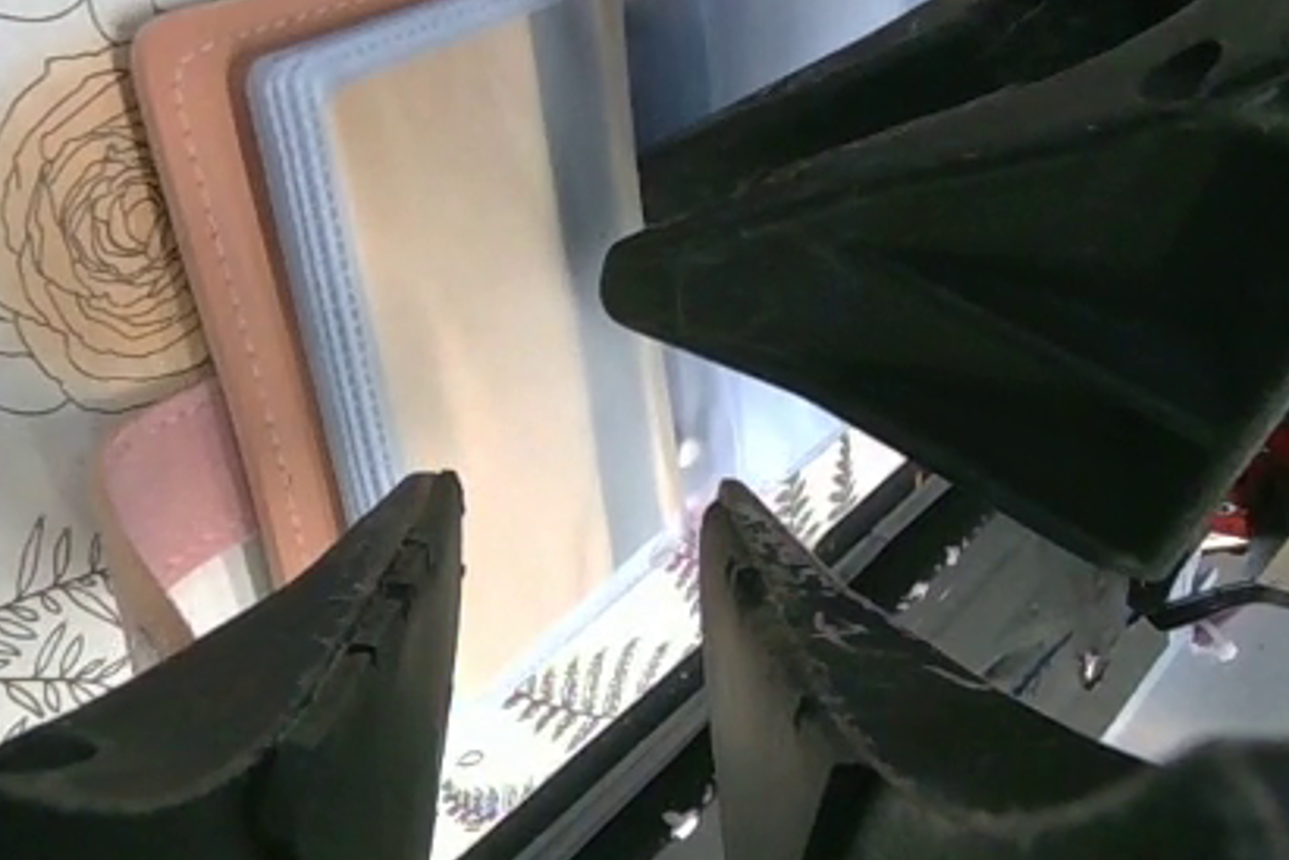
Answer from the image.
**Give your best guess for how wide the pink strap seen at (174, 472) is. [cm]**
I'd estimate 1.5 cm.

